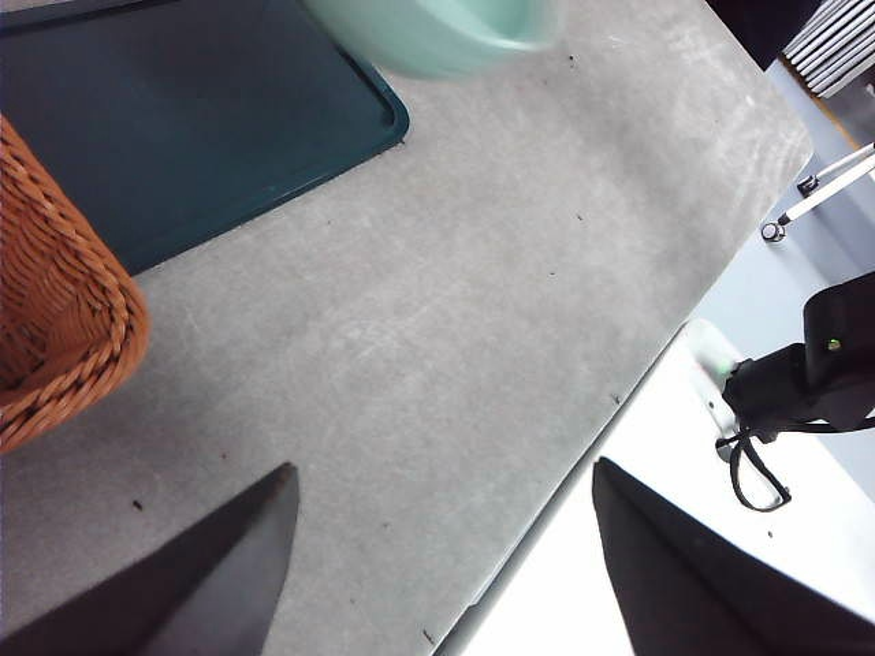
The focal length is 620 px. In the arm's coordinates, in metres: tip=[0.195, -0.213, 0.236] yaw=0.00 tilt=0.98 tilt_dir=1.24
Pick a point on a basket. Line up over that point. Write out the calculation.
Basket: pixel (55, 328)
Going straight down, the gripper lands at: (252, 610)
Offset right in the picture ≈ -0.107 m
Offset up in the picture ≈ 0.103 m
Picture right, in the arm's axes = (cos(yaw), sin(yaw)) = (cos(0.00), sin(0.00)) = (1.000, 0.000)
Picture up, in the arm's axes = (-sin(yaw), cos(yaw)) = (0.000, 1.000)
Move = offset right * picture right + offset up * picture up = -0.107 * (1.000, 0.000) + 0.103 * (0.000, 1.000) = (-0.107, 0.103) m
New position = tip + move = (0.195, -0.213) + (-0.107, 0.103) = (0.088, -0.110) m
Distance to move = sqrt((-0.107)^2 + 0.103^2) = 0.149 m
Lined up already (within 0.02 m)? 0.149 >= 0.02, so no
